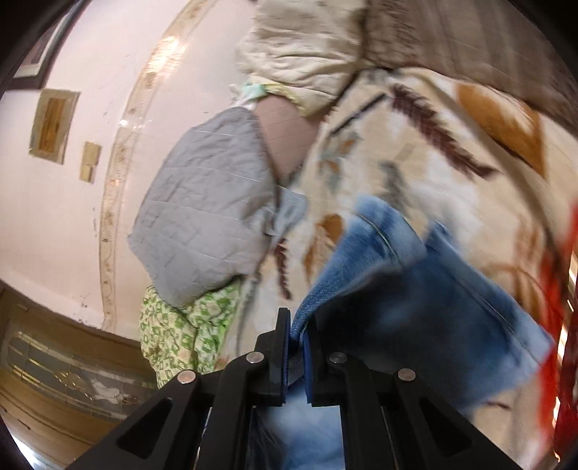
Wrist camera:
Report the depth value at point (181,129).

Around 632 millimetres.

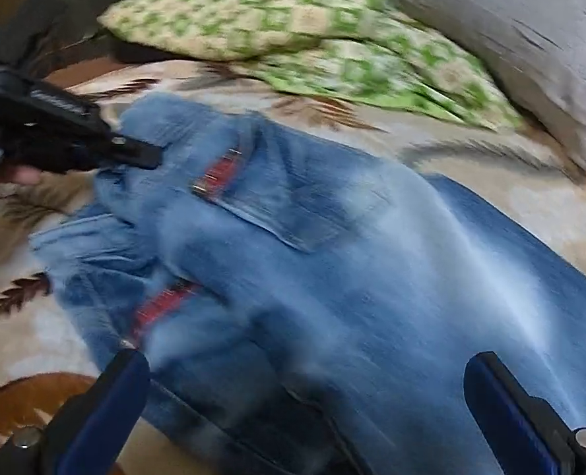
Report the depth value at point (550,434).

Around 67 millimetres.

